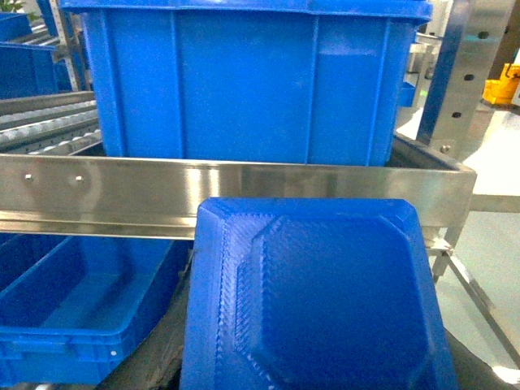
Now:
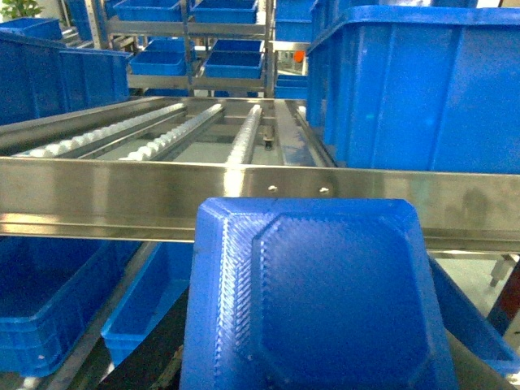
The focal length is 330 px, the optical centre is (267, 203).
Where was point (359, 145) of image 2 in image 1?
[111, 132]
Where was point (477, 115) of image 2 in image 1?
[218, 102]
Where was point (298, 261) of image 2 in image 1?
moved
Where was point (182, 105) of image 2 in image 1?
hidden
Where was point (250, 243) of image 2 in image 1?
moved
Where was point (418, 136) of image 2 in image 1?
[164, 123]
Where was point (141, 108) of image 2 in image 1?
[60, 102]
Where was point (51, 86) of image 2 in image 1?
out of view
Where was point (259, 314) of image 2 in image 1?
moved
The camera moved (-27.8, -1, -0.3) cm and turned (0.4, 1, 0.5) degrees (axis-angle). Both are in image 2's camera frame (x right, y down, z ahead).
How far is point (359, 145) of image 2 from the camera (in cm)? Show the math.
In image 1: (111, 132)
Lens distortion: small
Without the rotation = (111, 132) rotated by (-0.4, -1, -0.5) degrees = (104, 135)
Disparity in x = 104 − 359 = -255 px
Pixels from centre = 104 − 267 = -163 px
Depth = (focal length × move right − pixels from centre × move ahead) / disparity = (330 × (-27.8) − (-163) × (-0.3)) / (-255) = (-9174 − 48.9) / (-255) = -9222.9 / (-255) = 36.2 cm
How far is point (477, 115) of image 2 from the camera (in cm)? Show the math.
In image 1: (218, 102)
Lens distortion: small
Without the rotation = (218, 102) rotated by (-0.4, -1, -0.5) degrees = (211, 105)
Disparity in x = 211 − 477 = -266 px
Pixels from centre = 211 − 267 = -56 px
Depth = (focal length × move right − pixels from centre × move ahead) / disparity = (330 × (-27.8) − (-56) × (-0.3)) / (-266) = (-9174 − 16.8) / (-266) = -9190.8 / (-266) = 34.6 cm
